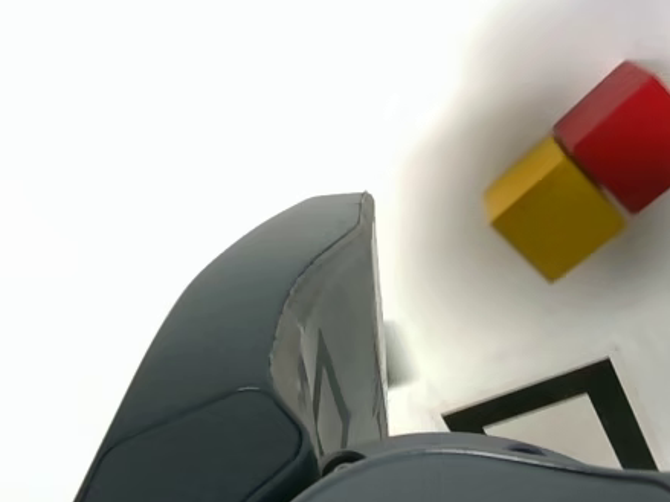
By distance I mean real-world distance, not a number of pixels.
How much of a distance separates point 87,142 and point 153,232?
54 millimetres

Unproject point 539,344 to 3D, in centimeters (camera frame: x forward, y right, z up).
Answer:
(30.8, 10.8, -4.9)

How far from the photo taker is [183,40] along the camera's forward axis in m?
0.27

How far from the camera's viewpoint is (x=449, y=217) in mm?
287

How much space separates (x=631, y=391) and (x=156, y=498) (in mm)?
308

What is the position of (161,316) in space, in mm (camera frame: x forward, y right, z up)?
(339, -97, -37)

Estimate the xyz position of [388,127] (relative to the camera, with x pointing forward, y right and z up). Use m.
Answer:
(0.273, 0.025, 0.057)

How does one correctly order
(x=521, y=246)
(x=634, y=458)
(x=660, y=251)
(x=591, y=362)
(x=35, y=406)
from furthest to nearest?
1. (x=35, y=406)
2. (x=634, y=458)
3. (x=591, y=362)
4. (x=660, y=251)
5. (x=521, y=246)

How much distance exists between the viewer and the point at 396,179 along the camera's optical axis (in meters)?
0.28

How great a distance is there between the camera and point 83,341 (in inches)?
13.99

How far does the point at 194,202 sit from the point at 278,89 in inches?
2.89

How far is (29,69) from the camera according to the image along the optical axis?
29.0 centimetres

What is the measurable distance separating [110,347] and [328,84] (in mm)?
202

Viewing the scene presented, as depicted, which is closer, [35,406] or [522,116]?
[522,116]

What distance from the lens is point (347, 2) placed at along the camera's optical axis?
0.25 meters

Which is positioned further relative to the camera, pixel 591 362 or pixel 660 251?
pixel 591 362

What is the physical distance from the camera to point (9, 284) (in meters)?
0.35

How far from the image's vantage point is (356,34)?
0.26 meters

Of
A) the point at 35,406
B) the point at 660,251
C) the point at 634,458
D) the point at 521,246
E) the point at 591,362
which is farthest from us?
the point at 35,406

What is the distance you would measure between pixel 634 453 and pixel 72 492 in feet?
1.19

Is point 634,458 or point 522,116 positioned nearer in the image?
point 522,116

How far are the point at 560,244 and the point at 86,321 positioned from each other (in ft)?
0.86

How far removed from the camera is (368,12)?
254mm
